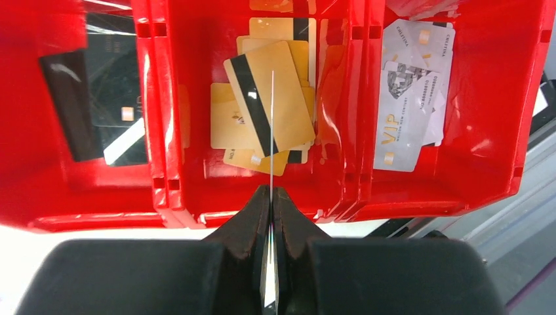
Tell me if the point at <311, 14> is nearer to the camera than 0.5 meters. Format: JSON
=> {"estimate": true}
Tell me if the point at <179, 180> is nearer to the camera than 0.3 meters. Format: JSON
=> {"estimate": true}
Tell me if the point at <253, 155> is nearer to the camera than 0.39 meters. Format: JSON
=> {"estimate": true}
Tell me if the point at <419, 129> is nearer to the camera than 0.1 meters. Format: JSON
=> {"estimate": false}
